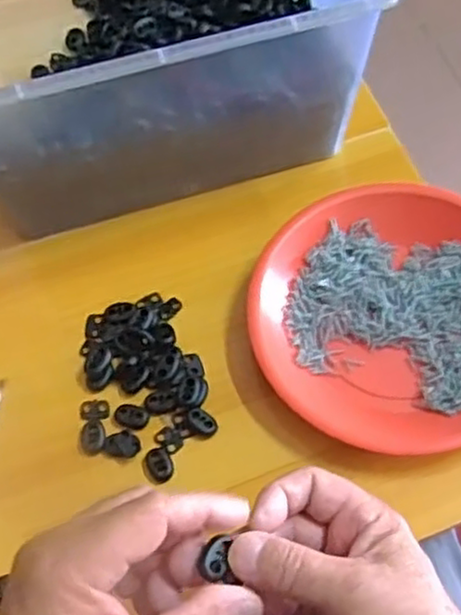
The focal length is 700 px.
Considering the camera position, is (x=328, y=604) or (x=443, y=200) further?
(x=443, y=200)

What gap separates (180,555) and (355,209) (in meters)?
0.282

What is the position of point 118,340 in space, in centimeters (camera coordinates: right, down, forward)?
(-7.2, 2.4, 47.4)

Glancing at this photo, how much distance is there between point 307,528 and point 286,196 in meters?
0.278

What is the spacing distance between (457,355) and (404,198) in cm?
11.6

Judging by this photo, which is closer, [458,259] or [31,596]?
[31,596]

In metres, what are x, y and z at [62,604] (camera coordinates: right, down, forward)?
(-0.064, 0.114, 0.267)

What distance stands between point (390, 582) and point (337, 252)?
25.7 cm

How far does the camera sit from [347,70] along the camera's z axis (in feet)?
1.597

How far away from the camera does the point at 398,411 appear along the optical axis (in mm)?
436

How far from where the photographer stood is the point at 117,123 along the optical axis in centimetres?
47.2

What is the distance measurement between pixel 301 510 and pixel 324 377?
12.7 cm

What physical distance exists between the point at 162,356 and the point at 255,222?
12.7cm

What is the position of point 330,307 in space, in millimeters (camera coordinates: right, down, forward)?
(69, 1, 476)

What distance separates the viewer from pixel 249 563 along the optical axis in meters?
0.302

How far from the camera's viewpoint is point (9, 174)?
0.471 metres

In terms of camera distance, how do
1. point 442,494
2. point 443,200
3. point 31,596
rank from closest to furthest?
1. point 31,596
2. point 442,494
3. point 443,200

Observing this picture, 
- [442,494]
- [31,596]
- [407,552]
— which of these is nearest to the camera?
[31,596]

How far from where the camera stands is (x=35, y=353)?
0.487 metres

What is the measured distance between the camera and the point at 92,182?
19.23 inches

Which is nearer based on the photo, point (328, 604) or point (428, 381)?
point (328, 604)

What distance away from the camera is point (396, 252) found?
19.60 inches

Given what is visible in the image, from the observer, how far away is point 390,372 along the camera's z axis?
45.5cm
